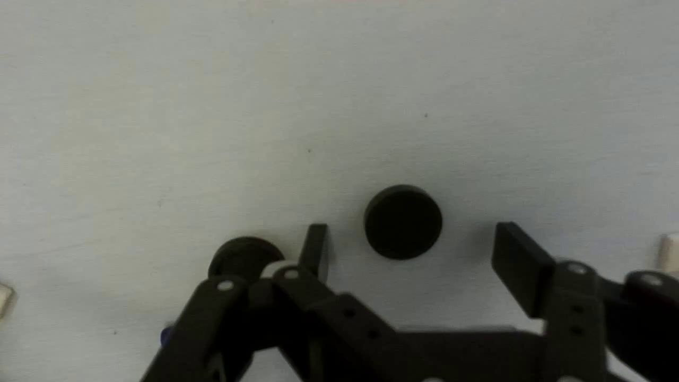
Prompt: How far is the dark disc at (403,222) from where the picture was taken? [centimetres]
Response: 15.3 centimetres

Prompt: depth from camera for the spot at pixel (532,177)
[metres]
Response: 0.157 metres

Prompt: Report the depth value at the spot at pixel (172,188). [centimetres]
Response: 14.8 centimetres

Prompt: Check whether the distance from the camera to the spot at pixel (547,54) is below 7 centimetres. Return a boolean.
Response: False

